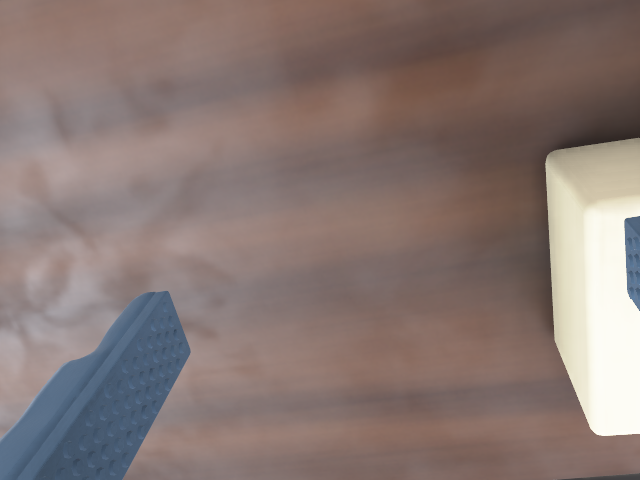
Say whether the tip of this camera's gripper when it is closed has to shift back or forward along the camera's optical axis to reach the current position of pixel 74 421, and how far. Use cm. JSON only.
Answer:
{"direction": "back", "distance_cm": 3.8}

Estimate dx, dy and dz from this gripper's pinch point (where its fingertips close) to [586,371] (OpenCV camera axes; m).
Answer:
(0.065, 0.027, 0.034)

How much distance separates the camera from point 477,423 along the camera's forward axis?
0.261 metres

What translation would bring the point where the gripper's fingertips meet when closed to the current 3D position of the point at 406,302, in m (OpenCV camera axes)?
(0.018, 0.012, 0.089)

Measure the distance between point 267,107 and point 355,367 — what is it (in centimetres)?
11.4

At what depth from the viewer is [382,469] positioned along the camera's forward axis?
0.278 meters

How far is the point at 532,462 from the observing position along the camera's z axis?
0.266 metres

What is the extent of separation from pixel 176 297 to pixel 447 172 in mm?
121

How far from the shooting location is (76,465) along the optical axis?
111mm

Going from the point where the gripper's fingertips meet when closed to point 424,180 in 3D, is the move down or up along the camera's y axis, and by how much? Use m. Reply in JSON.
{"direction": "up", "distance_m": 0.034}

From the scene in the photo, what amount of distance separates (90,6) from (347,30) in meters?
0.088

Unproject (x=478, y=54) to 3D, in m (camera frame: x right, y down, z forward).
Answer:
(0.052, -0.061, 0.199)

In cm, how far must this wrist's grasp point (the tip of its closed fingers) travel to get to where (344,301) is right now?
9.3

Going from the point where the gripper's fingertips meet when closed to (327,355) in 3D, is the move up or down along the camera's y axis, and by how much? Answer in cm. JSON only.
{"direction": "down", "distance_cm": 3.6}

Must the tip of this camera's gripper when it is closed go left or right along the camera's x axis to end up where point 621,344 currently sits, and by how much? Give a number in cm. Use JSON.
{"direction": "right", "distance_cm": 7.0}

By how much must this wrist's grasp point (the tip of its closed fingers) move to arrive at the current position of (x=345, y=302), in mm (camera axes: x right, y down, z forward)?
(-6, 12, 93)

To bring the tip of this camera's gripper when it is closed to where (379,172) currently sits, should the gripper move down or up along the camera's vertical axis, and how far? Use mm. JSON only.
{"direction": "up", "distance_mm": 37}

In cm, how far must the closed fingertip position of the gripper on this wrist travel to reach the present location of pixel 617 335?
7.4

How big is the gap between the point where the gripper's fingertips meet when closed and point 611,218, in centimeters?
6.4

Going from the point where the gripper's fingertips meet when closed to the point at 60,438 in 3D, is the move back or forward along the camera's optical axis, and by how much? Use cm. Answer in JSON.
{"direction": "back", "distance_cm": 4.2}
